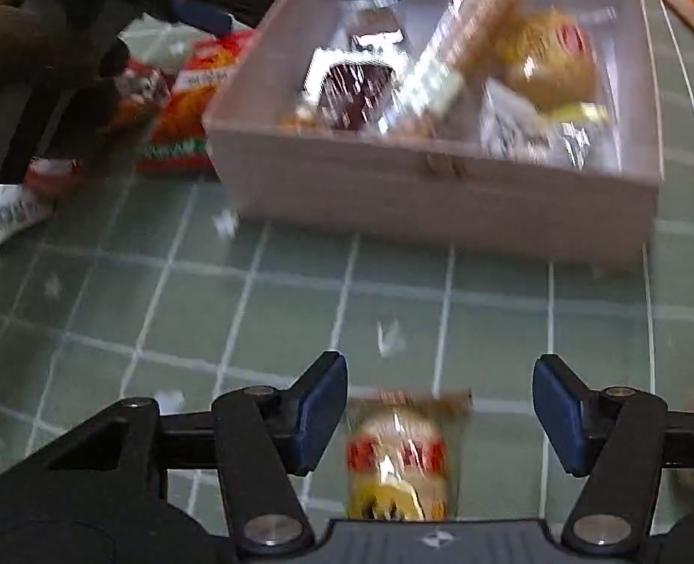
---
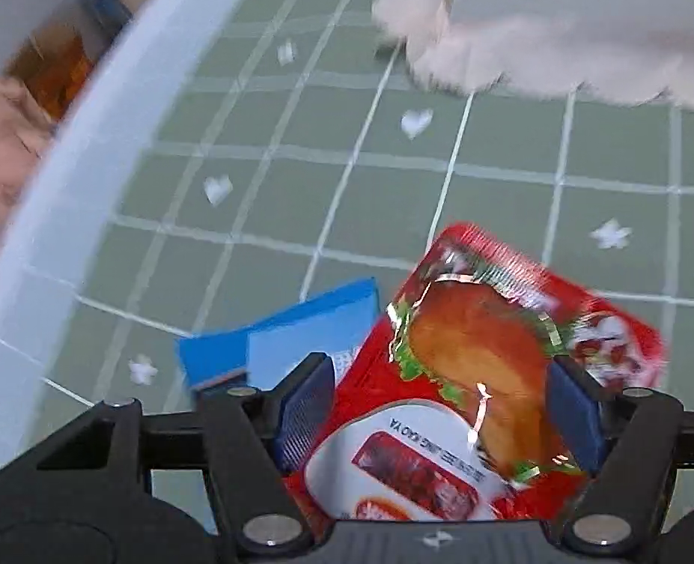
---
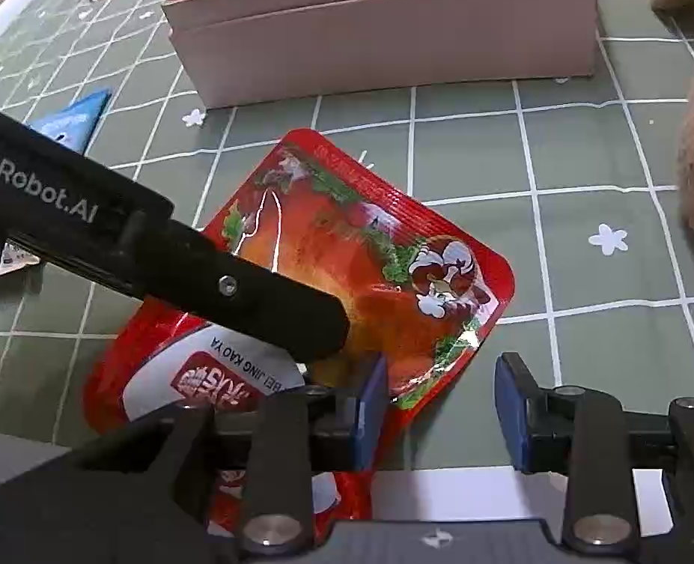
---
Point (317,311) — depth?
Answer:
about 14.7 centimetres
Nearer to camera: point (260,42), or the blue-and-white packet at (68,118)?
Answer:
point (260,42)
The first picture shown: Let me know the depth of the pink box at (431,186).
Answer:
about 22.7 centimetres
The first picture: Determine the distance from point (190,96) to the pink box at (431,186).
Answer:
about 18.5 centimetres
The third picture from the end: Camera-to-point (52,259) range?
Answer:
about 29.9 centimetres
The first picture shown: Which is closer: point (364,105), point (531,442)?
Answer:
point (531,442)
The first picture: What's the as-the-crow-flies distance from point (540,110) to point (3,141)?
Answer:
about 26.9 centimetres
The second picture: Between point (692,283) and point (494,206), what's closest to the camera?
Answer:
point (692,283)
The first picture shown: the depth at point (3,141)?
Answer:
about 21.2 centimetres
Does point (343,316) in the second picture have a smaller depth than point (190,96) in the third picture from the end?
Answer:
yes
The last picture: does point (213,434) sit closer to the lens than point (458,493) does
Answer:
yes
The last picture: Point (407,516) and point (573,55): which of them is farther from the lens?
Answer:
point (573,55)
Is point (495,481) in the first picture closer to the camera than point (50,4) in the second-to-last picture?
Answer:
yes
